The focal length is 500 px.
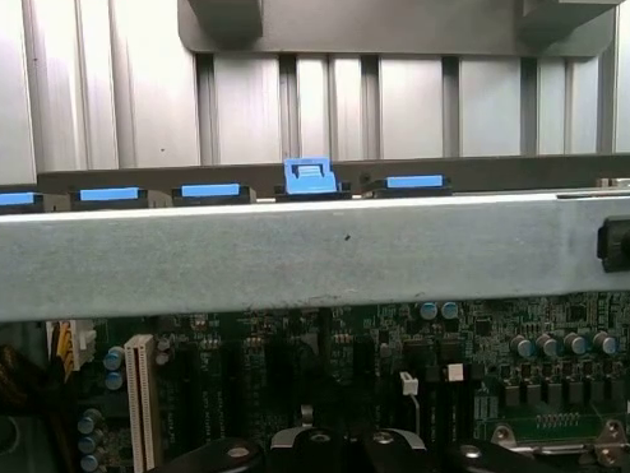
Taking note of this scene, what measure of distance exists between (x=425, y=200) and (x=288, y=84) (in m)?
0.181

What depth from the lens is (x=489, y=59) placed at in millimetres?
249

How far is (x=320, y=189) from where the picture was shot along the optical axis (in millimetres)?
107

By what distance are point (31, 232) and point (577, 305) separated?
0.237 m

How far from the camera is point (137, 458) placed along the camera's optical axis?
22.3 centimetres

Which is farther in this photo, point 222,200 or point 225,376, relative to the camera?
point 225,376

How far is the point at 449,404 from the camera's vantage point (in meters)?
0.236

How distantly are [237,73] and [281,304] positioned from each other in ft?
0.619

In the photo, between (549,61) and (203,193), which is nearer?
(203,193)

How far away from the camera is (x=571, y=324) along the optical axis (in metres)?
0.240

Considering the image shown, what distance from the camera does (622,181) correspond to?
227 millimetres

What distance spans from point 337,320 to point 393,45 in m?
0.134

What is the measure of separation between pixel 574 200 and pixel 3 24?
0.847 ft

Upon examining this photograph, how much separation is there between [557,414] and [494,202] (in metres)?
0.207

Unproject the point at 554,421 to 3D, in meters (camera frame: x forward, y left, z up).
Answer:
(0.243, -0.117, -0.091)

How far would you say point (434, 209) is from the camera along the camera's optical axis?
0.264ft

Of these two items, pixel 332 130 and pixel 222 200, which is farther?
pixel 332 130

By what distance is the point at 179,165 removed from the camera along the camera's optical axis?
0.243 meters

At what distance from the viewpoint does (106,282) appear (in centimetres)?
7.8

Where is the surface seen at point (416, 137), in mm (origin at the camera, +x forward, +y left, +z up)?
(250, -50, 49)

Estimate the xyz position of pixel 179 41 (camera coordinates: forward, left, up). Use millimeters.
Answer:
(238, 64, 92)
